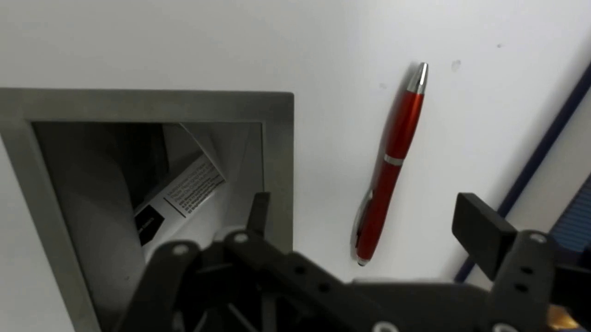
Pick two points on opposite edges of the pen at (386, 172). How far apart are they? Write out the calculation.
True size ≈ 13.3 cm
Edges: (357, 261), (422, 63)
Size in pixels = √((422 − 357)² + (261 − 63)²) = 208 px
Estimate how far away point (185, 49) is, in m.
0.18
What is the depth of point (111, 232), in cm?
28.0
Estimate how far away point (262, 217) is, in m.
0.13
